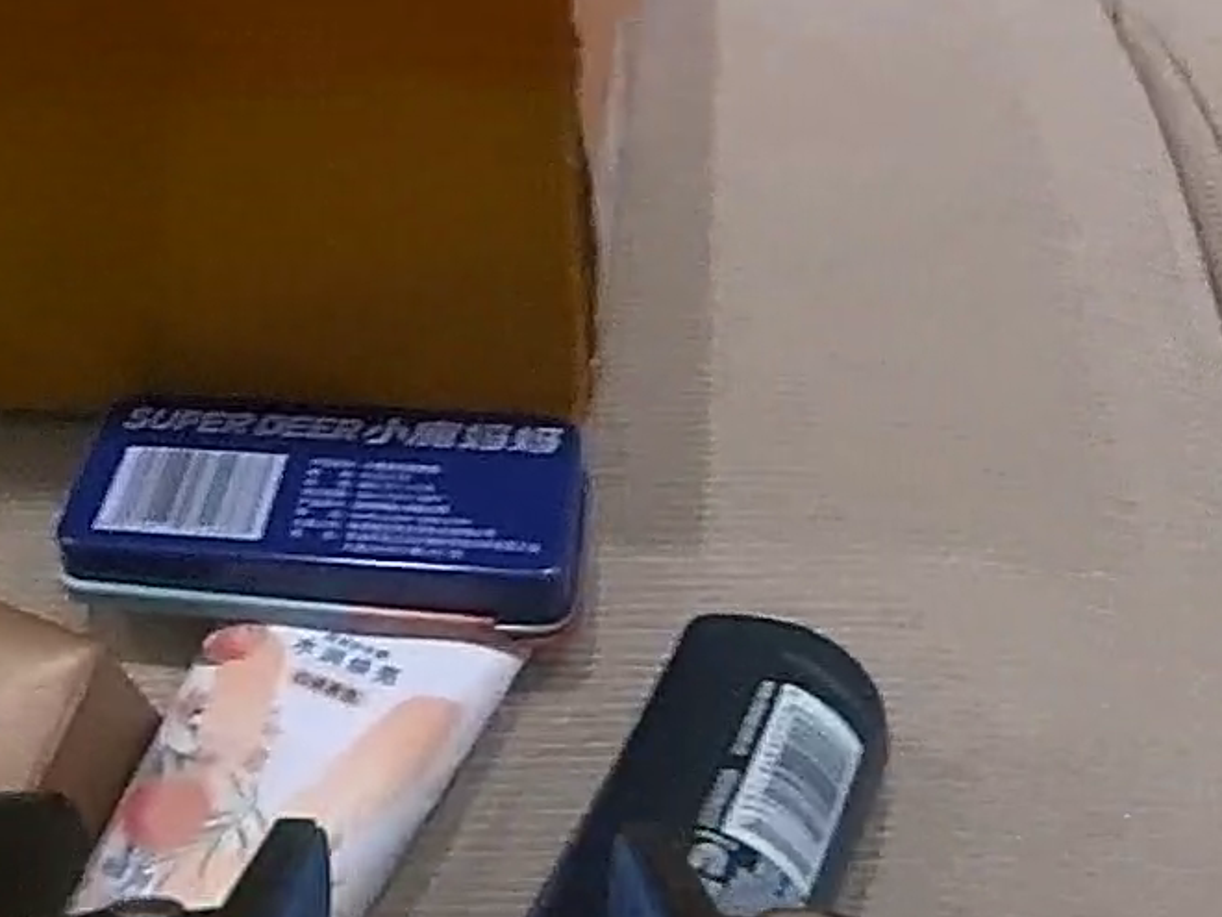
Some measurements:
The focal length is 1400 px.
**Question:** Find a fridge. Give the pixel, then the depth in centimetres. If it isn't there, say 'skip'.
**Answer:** skip

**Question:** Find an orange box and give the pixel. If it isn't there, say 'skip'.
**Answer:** <52, 95>

